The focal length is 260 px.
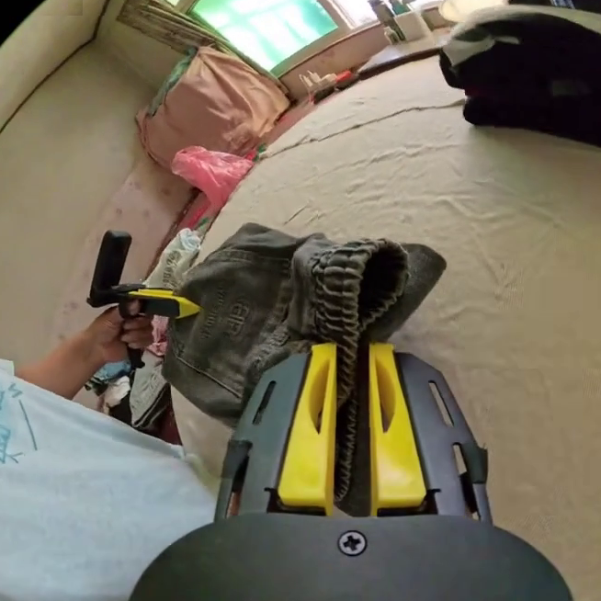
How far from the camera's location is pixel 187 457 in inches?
13.69

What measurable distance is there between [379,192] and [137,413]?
792 millimetres

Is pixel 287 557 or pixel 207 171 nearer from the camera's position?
pixel 287 557

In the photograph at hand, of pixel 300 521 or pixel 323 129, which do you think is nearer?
pixel 300 521

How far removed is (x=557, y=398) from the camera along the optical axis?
115 millimetres

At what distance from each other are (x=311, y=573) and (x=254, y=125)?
1.90m

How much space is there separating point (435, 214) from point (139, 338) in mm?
421

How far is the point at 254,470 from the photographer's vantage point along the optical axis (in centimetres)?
6.1

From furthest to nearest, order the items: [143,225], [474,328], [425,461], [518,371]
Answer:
[143,225] → [474,328] → [518,371] → [425,461]

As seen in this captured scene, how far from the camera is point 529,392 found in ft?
0.43

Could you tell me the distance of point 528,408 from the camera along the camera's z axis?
0.13 m

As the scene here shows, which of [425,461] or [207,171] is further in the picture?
[207,171]

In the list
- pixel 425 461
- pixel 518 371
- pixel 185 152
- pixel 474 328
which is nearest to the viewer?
pixel 425 461

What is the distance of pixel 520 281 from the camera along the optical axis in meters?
0.17

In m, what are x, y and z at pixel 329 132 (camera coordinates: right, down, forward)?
(0.055, -0.429, 0.594)

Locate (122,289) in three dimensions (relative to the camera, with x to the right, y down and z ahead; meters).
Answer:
(-0.241, -0.023, 0.313)

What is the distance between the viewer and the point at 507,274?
0.603 ft

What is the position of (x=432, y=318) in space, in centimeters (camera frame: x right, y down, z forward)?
(12.0, 1.4, 21.6)

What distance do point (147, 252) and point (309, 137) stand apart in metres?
1.95

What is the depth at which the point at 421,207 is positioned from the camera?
0.940ft

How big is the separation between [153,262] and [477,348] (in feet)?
7.98

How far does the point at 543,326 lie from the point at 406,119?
18.38 inches

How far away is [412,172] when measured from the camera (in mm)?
329
